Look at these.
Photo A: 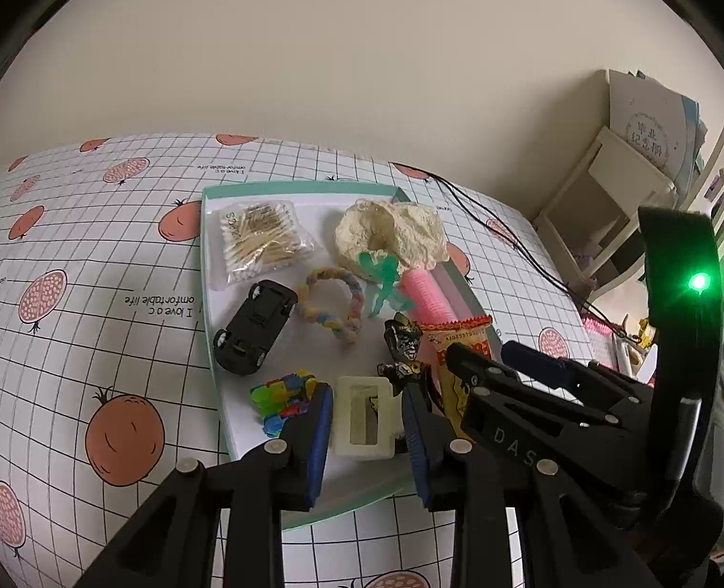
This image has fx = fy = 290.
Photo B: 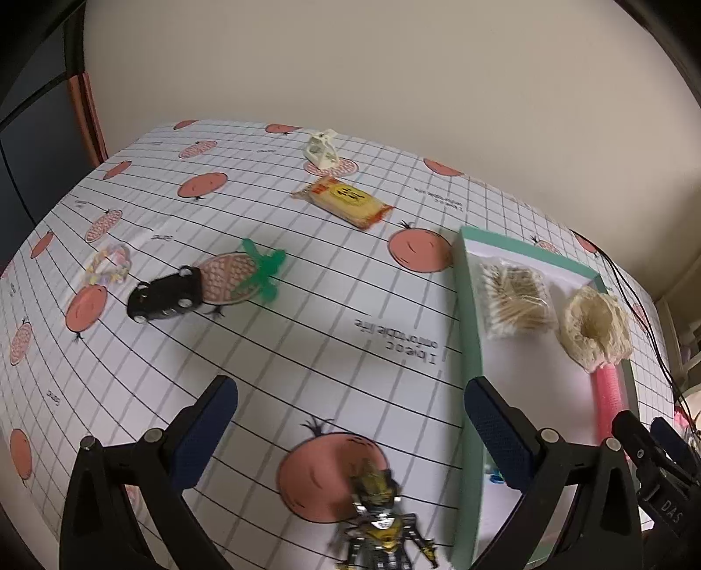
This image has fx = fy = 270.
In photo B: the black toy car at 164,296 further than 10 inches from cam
no
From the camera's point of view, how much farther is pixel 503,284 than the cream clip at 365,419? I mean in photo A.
around 7.4 inches
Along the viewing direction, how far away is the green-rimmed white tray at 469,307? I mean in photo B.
around 7.9 inches
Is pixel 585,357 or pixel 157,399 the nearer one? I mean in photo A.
pixel 157,399
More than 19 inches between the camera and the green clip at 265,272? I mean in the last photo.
no
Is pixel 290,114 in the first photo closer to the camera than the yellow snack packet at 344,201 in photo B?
no
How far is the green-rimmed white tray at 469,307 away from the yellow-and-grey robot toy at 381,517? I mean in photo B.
around 6.4 inches
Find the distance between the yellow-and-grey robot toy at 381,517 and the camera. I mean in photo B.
around 4.3 inches
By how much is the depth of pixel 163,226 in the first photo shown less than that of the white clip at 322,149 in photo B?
2.9 inches
